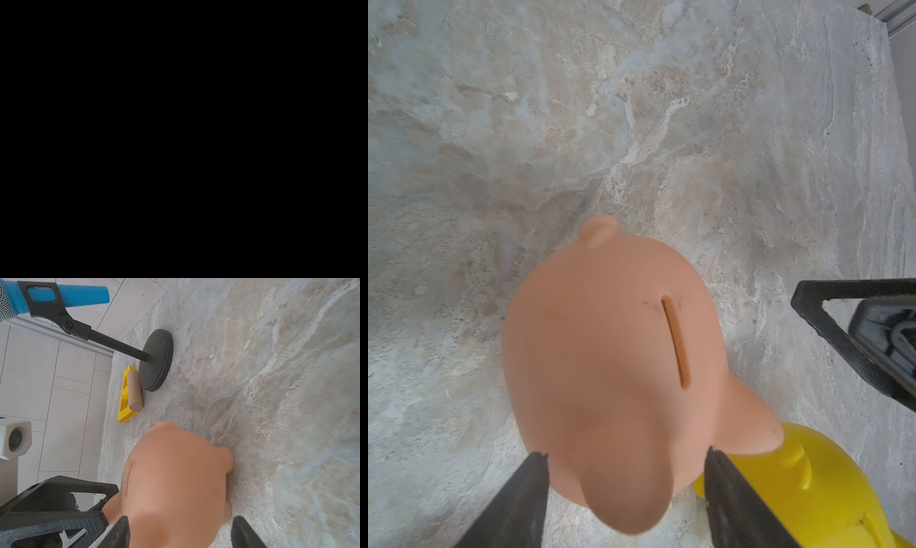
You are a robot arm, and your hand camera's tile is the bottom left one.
[request] Give me the in-plane correction for aiming the gripper at the stand located at (157, 360). [cm]
[reply] Left by 4.8 cm and up by 1.9 cm
[request] Measure how far the wooden cylinder located at (134, 391) is from the gripper's fingertips. [cm]
[reply] About 35.0 cm
[request] Tell me the along-axis distance from the gripper's tips to the stand located at (157, 360). [cm]
[reply] About 30.0 cm
